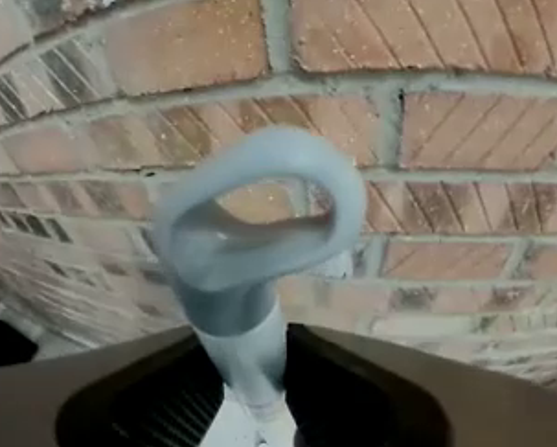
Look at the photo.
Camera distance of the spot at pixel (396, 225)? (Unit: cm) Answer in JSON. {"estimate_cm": 19.9}
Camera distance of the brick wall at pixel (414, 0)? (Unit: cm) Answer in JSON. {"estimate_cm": 9.9}
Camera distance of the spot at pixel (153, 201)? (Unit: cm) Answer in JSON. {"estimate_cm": 23.4}
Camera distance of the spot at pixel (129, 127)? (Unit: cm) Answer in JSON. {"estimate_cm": 18.2}
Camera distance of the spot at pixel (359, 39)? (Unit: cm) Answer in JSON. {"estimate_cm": 11.8}
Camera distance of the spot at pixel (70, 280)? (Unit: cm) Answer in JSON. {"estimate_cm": 44.0}
